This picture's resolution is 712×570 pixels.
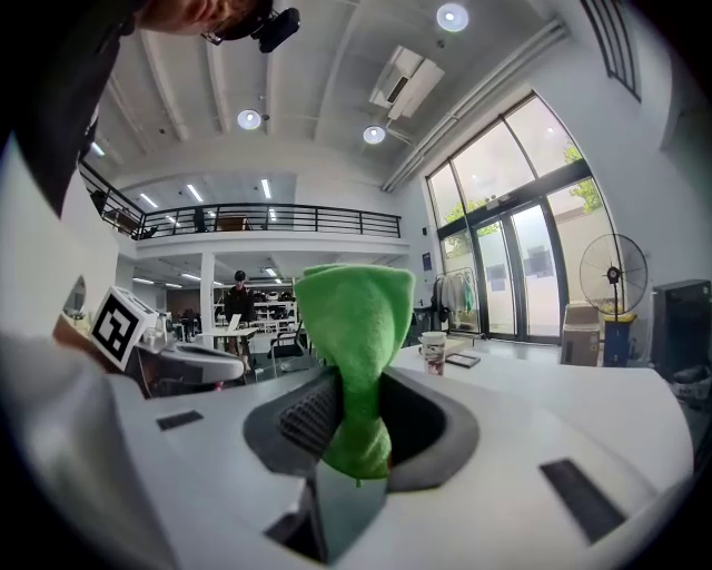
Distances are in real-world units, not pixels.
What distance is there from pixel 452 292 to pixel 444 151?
3435mm

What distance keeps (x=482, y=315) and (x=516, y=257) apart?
1.321 m

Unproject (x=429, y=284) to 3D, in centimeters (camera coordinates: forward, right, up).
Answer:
(410.4, 172.2, -4.8)

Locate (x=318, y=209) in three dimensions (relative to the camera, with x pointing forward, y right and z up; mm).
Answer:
(4290, -1182, 1978)

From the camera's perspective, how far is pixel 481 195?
289.1 centimetres

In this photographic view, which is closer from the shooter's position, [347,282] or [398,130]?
[347,282]

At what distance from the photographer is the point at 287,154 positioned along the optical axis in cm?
402.9

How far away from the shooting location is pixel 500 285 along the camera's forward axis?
8.853 ft

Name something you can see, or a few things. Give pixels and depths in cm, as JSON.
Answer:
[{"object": "cup", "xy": [433, 352], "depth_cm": 52.5}]

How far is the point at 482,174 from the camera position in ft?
9.069

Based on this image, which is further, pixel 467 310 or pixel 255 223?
pixel 255 223

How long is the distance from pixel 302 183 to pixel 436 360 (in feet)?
17.517

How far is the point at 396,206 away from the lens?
527.6 centimetres

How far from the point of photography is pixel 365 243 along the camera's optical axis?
441.6 centimetres

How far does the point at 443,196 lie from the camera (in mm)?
3889

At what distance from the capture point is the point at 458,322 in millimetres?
3724

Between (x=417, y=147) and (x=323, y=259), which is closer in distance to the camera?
(x=417, y=147)

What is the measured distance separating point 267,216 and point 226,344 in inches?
125.93
